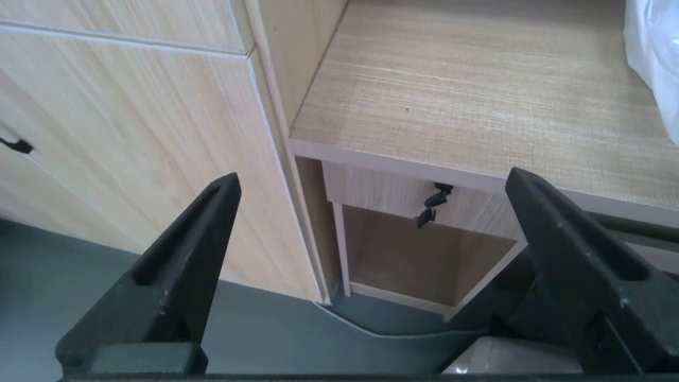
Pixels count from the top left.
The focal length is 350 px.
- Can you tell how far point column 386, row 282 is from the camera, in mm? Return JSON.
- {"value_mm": 789}
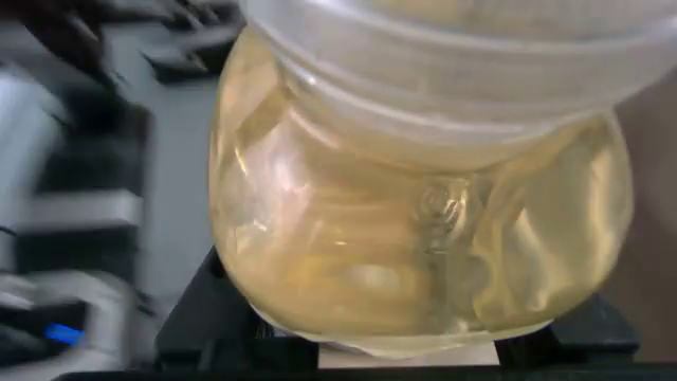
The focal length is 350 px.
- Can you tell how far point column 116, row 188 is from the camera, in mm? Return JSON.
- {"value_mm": 499}
